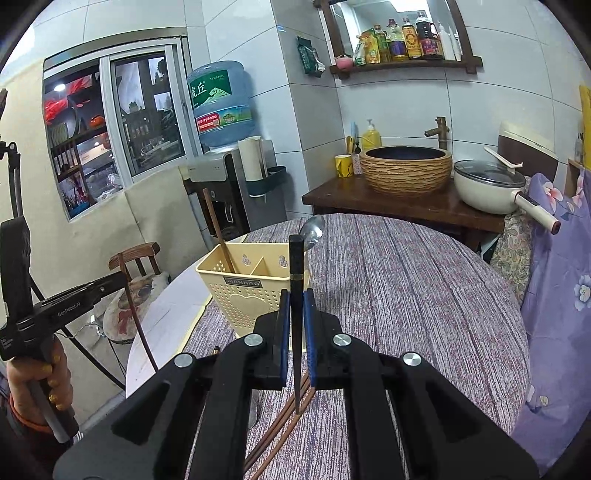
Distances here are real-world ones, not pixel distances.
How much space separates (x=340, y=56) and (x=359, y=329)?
3.862ft

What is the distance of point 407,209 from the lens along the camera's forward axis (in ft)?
2.218

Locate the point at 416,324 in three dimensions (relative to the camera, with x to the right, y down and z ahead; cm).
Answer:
(19.3, 13.8, 31.1)

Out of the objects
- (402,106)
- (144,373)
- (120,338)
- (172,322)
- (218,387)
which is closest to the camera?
(218,387)

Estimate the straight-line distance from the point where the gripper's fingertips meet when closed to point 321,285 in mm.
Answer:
323

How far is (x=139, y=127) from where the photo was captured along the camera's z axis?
0.821 meters

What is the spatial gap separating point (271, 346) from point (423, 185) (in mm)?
775

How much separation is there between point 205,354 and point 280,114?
912mm

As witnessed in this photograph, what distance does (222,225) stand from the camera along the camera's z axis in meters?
1.090

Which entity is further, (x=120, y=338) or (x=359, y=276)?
(x=120, y=338)

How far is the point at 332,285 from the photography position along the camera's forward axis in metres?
0.437

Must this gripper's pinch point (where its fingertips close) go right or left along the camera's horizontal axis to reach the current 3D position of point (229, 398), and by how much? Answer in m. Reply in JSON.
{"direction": "left", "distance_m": 0.018}

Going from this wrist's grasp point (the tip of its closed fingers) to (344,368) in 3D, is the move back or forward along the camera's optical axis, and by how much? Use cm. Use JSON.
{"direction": "back", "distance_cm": 6.5}

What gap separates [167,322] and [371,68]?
48.87 inches

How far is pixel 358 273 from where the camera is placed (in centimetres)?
45.1

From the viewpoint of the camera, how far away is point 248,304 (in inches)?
11.15

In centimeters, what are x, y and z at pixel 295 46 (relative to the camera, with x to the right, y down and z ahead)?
(-0.4, -83.7, 73.0)

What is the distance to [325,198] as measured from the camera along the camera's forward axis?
0.882 m

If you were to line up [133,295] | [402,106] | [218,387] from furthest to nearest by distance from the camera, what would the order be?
1. [402,106]
2. [133,295]
3. [218,387]

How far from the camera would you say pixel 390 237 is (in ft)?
1.788

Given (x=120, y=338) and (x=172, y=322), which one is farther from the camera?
(x=120, y=338)

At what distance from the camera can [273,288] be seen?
251 mm

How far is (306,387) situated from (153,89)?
1.339 meters

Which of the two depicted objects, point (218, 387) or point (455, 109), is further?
point (455, 109)

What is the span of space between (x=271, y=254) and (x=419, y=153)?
88.7 centimetres

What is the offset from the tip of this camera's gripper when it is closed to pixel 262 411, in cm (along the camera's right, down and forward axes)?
(-4.5, 19.3, 10.5)

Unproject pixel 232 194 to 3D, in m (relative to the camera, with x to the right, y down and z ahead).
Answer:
(-0.255, -0.178, 0.875)
